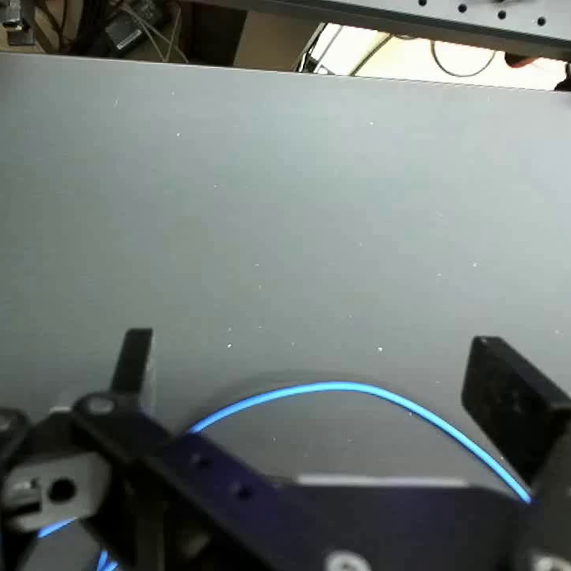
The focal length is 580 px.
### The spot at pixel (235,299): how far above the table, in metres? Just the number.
0.000

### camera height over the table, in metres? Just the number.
0.454

